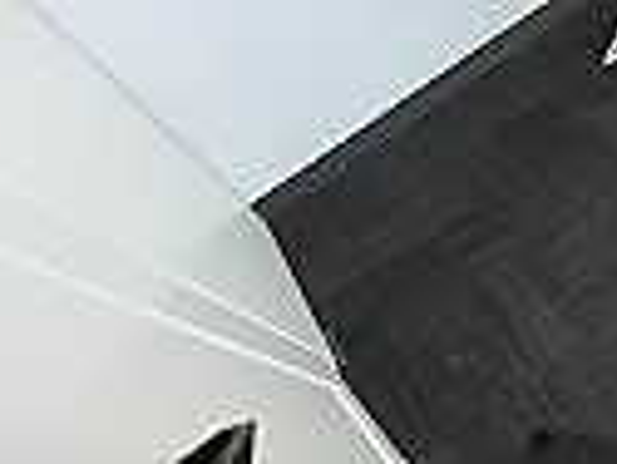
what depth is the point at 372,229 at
118.8 centimetres

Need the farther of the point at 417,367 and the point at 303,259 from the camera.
The point at 303,259

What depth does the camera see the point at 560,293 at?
92.7 centimetres

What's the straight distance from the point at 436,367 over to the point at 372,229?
40.0 centimetres

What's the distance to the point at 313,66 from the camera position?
103.6 centimetres

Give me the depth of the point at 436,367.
97.0 centimetres

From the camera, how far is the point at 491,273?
100.5 centimetres

